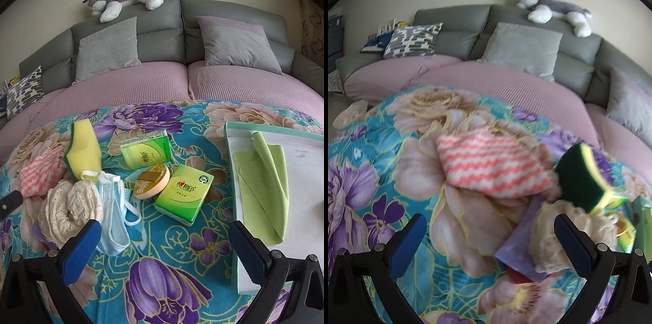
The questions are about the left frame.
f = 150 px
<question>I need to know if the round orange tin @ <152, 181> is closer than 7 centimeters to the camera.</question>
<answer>Nope.</answer>
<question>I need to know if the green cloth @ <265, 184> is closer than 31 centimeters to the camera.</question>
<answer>Yep.</answer>
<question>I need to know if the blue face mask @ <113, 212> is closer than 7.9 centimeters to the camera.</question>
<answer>Nope.</answer>
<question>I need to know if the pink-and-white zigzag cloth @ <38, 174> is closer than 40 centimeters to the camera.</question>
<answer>Yep.</answer>
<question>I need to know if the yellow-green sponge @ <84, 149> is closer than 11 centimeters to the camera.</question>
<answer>Nope.</answer>
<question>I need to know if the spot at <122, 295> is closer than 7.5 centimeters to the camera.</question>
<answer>Nope.</answer>
